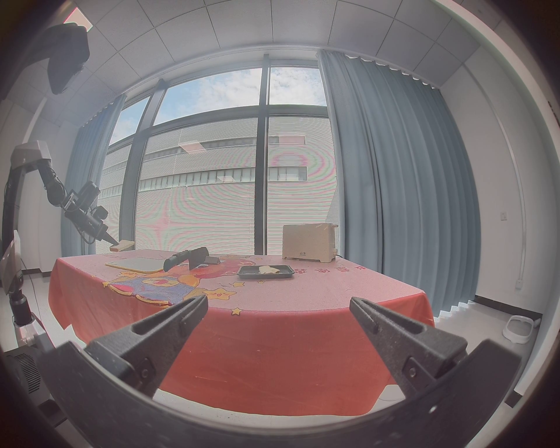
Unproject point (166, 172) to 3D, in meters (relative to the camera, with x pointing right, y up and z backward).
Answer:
(-1.093, 0.505, -1.230)

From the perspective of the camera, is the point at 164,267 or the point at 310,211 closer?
the point at 164,267

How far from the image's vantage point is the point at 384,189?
0.942 metres

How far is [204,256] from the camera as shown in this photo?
53.8cm

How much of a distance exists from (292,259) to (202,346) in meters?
0.509

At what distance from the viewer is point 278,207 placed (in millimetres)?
1141

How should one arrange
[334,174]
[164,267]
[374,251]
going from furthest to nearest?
[334,174]
[374,251]
[164,267]

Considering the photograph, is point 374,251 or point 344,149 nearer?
point 374,251

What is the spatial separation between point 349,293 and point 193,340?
0.301 m

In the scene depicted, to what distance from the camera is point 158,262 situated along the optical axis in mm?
478

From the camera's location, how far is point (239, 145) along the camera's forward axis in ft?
3.916

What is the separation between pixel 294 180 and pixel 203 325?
109.3 centimetres

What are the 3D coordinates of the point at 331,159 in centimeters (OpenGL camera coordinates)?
(41.8, 52.7, -113.6)

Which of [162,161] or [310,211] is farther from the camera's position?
[162,161]

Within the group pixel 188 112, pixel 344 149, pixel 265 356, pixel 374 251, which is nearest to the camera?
pixel 265 356

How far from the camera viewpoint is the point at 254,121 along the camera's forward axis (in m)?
1.197

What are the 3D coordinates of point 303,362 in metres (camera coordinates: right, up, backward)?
(0.039, -0.227, -0.198)

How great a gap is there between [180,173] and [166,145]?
16.95 inches

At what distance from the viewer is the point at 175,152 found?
1.233m

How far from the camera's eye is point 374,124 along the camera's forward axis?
971 mm

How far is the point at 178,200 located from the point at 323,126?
144.0 centimetres

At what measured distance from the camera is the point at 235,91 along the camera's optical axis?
121.0cm

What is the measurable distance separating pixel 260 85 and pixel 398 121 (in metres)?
1.367
